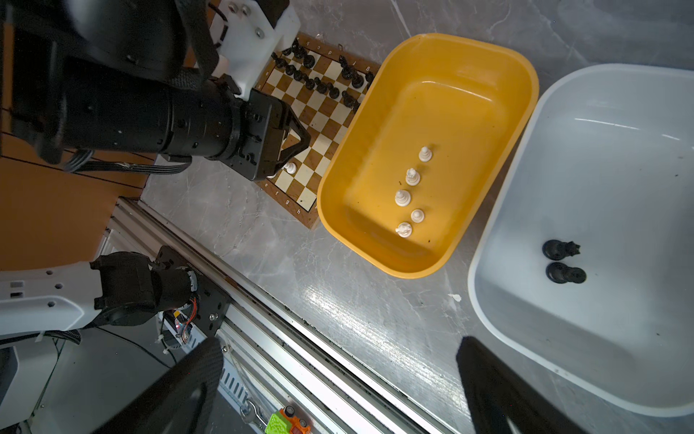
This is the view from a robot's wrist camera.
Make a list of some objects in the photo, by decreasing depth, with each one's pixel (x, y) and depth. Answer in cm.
yellow plastic bin: [441, 116], 31.8 cm
white chess piece: [412, 177], 30.9 cm
white chess piece: [403, 198], 30.8 cm
white chess piece: [404, 229], 30.0 cm

